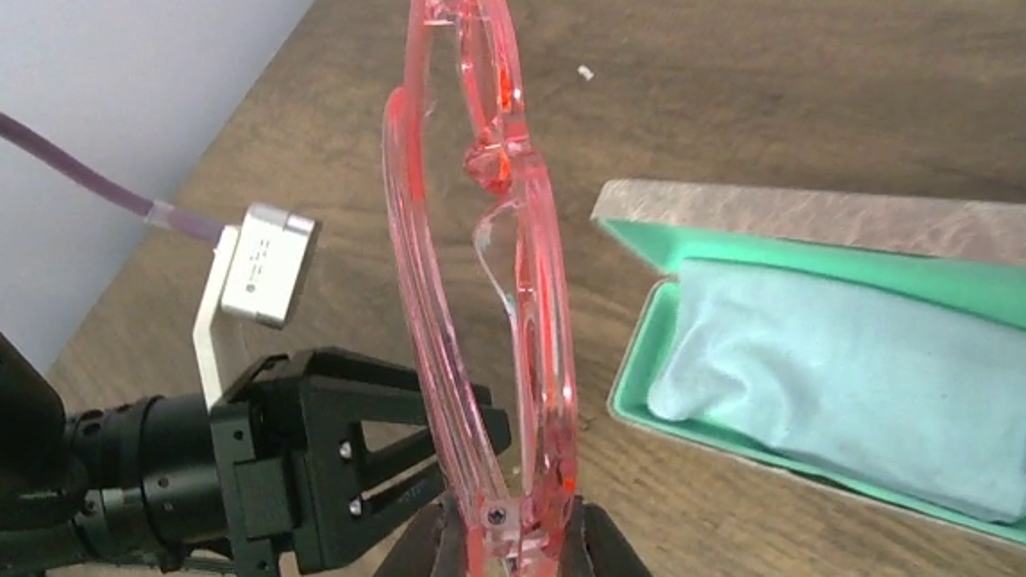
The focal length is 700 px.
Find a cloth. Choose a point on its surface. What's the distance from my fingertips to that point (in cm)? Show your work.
Where the fingertips would meet: at (512, 546), depth ≈ 9.5 cm
Cloth: at (923, 401), depth ≈ 23.4 cm
Forward = object depth − fingertip depth = 23.4 − 9.5 = 13.9 cm
Right of the fingertips ≈ 14.2 cm
Down from the fingertips ≈ 0.2 cm
Total distance = √(forward² + right² + down²) = √(13.9² + 14.2² + 0.2²) = 19.9 cm
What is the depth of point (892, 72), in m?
0.311
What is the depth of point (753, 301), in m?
0.268
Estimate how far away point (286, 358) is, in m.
0.289
